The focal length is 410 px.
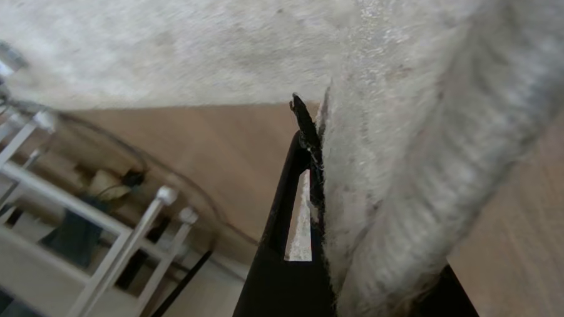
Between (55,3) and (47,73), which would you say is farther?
(47,73)

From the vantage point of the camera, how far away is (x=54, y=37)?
1.911ft

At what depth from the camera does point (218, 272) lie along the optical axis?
5.995 feet

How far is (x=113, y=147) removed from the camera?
101.4cm

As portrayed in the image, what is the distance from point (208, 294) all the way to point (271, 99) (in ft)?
4.96

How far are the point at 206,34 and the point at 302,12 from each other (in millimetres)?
125

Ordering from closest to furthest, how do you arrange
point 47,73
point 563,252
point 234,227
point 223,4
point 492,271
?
1. point 223,4
2. point 563,252
3. point 492,271
4. point 47,73
5. point 234,227

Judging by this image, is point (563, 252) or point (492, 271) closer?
point (563, 252)

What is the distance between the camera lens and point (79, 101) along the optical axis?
30.93 inches

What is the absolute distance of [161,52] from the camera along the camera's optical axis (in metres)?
0.48

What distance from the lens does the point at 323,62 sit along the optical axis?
0.36 meters

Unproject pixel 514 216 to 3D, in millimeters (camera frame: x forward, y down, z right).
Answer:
(433, 63, 254)

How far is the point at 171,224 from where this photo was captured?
1.31m

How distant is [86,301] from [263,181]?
57.3 cm

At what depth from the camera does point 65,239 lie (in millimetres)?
1452

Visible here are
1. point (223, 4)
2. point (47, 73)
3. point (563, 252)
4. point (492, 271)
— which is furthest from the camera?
point (47, 73)

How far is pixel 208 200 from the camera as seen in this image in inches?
40.18

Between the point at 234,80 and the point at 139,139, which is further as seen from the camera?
the point at 139,139

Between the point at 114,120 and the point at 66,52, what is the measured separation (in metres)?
0.21

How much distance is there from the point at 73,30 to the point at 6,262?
1047 millimetres

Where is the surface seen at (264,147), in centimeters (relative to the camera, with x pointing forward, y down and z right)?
(57.9, -1.5, -2.2)

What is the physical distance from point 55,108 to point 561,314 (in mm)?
1033

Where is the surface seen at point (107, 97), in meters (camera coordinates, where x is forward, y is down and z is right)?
(0.691, -0.101, -0.285)
